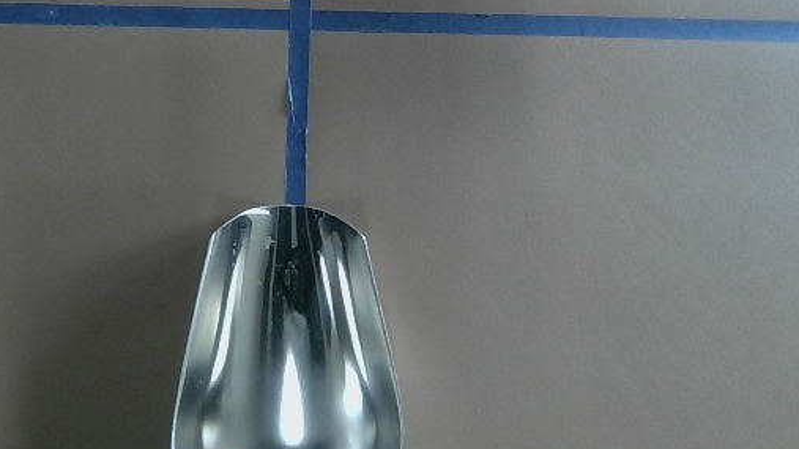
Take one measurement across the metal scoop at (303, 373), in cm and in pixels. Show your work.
Real size ≈ 9.3 cm
Edge pixels: (182, 373), (394, 373)
Size in the image = 394 − 182 = 212 px
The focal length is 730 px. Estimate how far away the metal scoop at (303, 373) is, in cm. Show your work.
Distance from the camera = focal length × real size ÷ size in the image = 730 × 9.3 ÷ 212 = 32.0 cm
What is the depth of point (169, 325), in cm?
34.5
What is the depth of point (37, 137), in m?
0.346
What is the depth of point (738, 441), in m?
0.348
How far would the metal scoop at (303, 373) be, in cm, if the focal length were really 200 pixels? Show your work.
Distance from the camera = focal length × real size ÷ size in the image = 200 × 9.3 ÷ 212 = 8.8 cm
